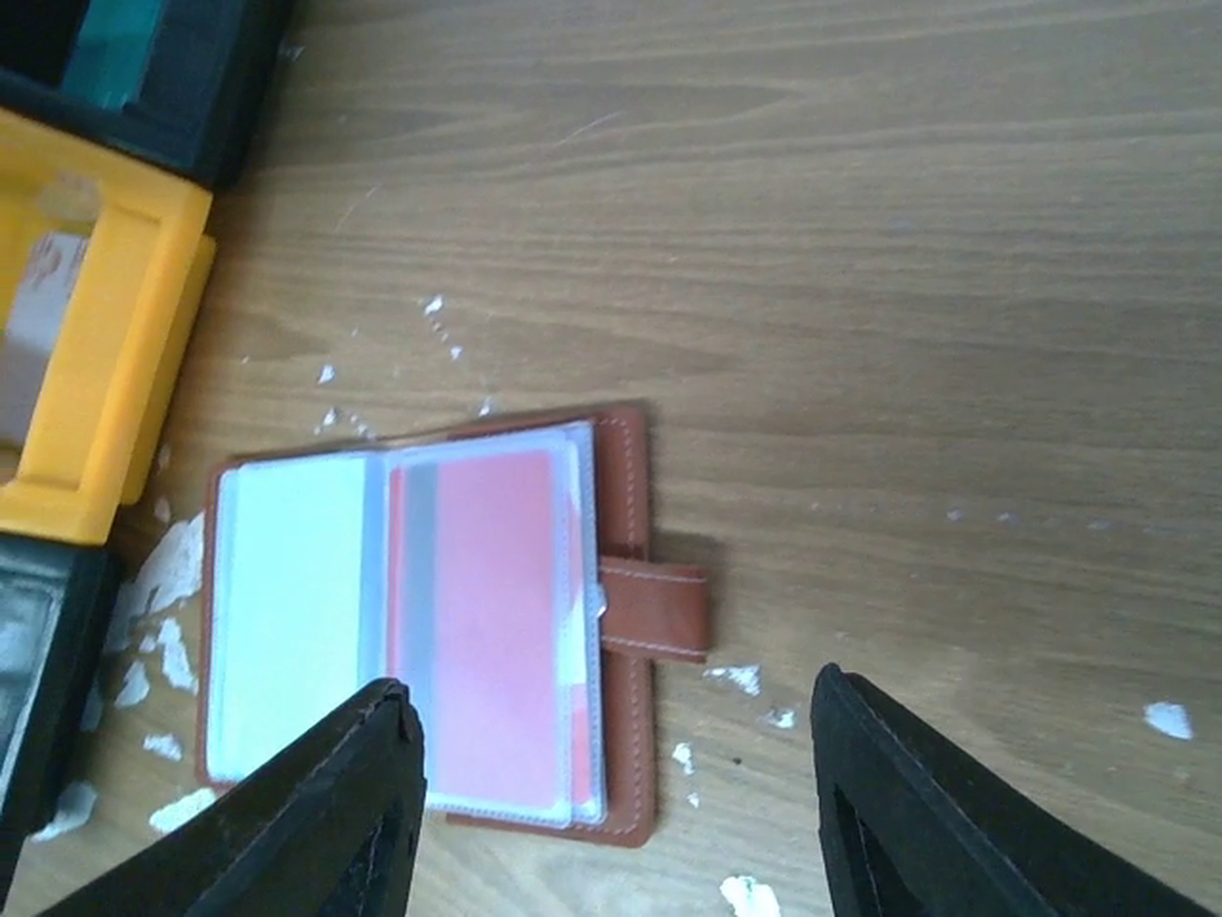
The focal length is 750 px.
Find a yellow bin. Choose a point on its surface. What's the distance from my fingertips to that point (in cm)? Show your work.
Where the fingertips would meet: pixel (617, 718), depth ≈ 9.6 cm
Yellow bin: pixel (83, 459), depth ≈ 23.1 cm
Ahead = object depth - fingertip depth = 23.1 - 9.6 = 13.5 cm
Right of the fingertips ≈ -16.6 cm
Down from the fingertips ≈ -3.4 cm
Total distance = √(ahead² + right² + down²) = √(13.5² + (-16.6)² + (-3.4)²) = 21.7 cm
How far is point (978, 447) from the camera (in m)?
0.158
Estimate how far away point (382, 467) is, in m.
0.214
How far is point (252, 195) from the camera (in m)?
0.273
